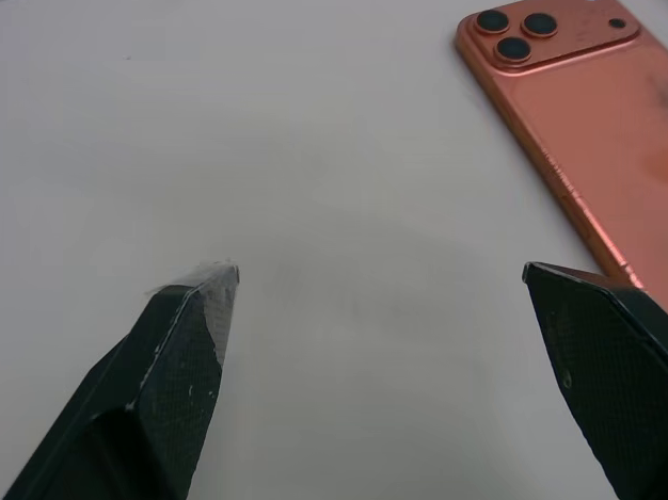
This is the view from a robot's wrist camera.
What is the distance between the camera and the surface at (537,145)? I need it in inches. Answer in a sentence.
In camera coordinates, the surface at (537,145) has a depth of 6.0 in.
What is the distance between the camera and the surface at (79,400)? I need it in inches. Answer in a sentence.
In camera coordinates, the surface at (79,400) has a depth of 2.2 in.
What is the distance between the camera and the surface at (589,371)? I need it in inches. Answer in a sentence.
In camera coordinates, the surface at (589,371) has a depth of 2.9 in.
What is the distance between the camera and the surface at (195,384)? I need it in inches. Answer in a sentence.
In camera coordinates, the surface at (195,384) has a depth of 2.9 in.
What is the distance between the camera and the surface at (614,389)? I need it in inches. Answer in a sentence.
In camera coordinates, the surface at (614,389) has a depth of 2.7 in.
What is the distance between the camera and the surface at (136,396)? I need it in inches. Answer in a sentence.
In camera coordinates, the surface at (136,396) has a depth of 2.2 in.
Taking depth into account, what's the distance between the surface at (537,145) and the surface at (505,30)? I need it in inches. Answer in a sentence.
distance from the surface at (537,145) to the surface at (505,30) is roughly 2.2 in
